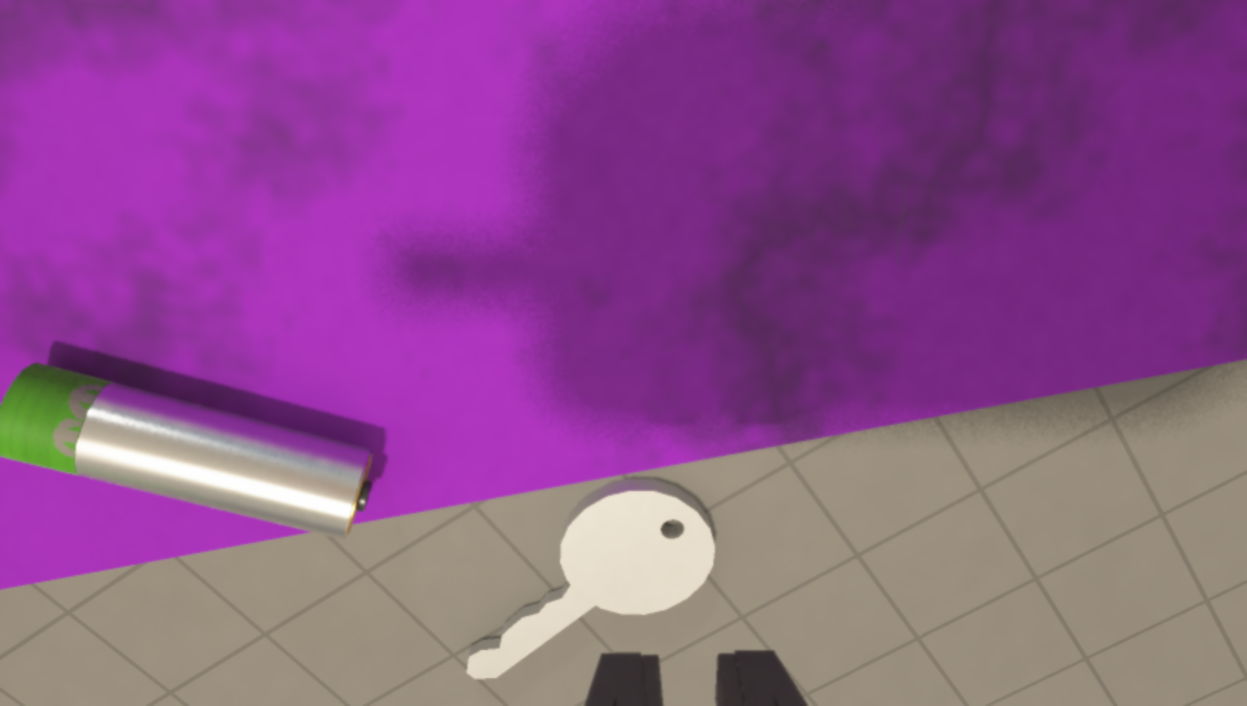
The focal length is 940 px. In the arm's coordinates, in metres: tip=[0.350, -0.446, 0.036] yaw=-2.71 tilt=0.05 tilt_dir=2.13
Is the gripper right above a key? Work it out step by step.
Key: pixel (612, 567)
Spot straight below the gripper: (657, 441)
Error right in the image ≈ -0.007 m
Error up in the image ≈ -0.023 m
Image right, in the arm's axes = (cos(yaw), sin(yaw)) = (cos(-2.71), sin(-2.71)) = (-0.908, -0.418)
Image up, in the arm's axes = (-sin(yaw), cos(yaw)) = (0.418, -0.908)
Move = error right × image right + error up × image up = -0.007 × (-0.908, -0.418) + (-0.023) × (0.418, -0.908) = (-0.003, 0.024) m
Goal = tip + move = (0.350, -0.446) + (-0.003, 0.024) = (0.347, -0.422) m
Length of the move = √((-0.003)² + 0.024²) = 0.024 m
Lined up (within 0.02 m)? 0.024 ≥ 0.02, so no
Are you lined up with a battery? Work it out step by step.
Battery: pixel (183, 450)
Spot straight below the gripper: (657, 441)
Error right in the image ≈ -0.068 m
Error up in the image ≈ 0.007 m
Image right, in the arm's axes = (cos(yaw), sin(yaw)) = (cos(-2.71), sin(-2.71)) = (-0.908, -0.418)
Image up, in the arm's axes = (-sin(yaw), cos(yaw)) = (0.418, -0.908)
Move = error right × image right + error up × image up = -0.068 × (-0.908, -0.418) + 0.007 × (0.418, -0.908) = (0.065, 0.022) m
Goal = tip + move = (0.350, -0.446) + (0.065, 0.022) = (0.415, -0.424) m
Length of the move = √(0.065² + 0.022²) = 0.069 m
Lined up (within 0.02 m)? 0.069 ≥ 0.02, so no
